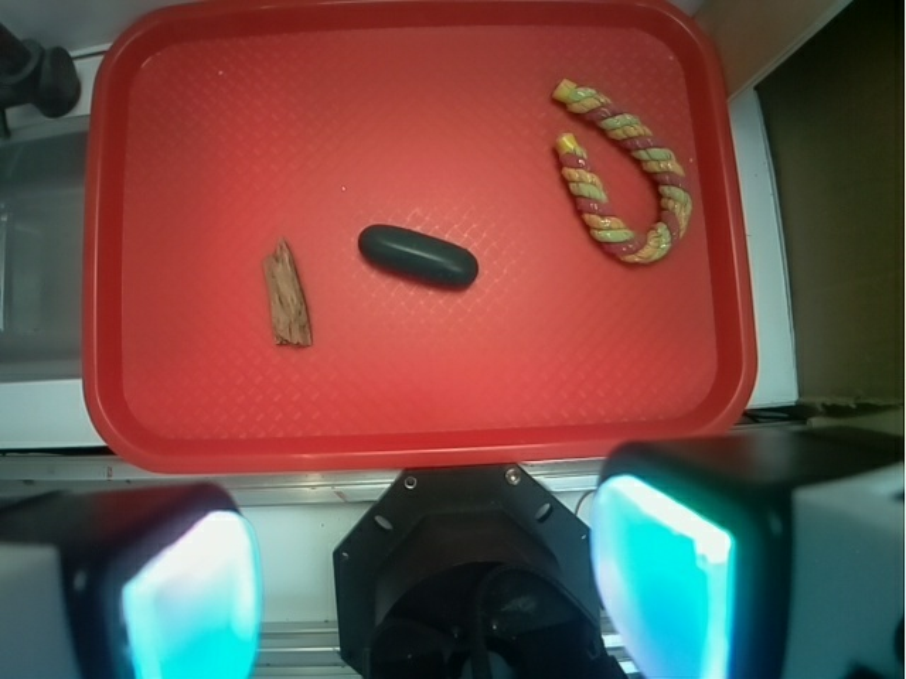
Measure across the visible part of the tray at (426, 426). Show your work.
Real size ≈ 39.8 cm
Edges: (87, 236), (743, 236)
Size in the image = 743 - 87 = 656 px
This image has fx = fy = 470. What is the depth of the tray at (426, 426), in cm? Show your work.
Depth = focal length × real size / size in the image = 470 × 39.8 / 656 = 28.5 cm
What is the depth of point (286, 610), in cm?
27.0
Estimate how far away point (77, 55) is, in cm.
28.7
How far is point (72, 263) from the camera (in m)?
0.281
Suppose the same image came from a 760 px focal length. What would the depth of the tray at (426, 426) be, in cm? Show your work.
Depth = focal length × real size / size in the image = 760 × 39.8 / 656 = 46.1 cm
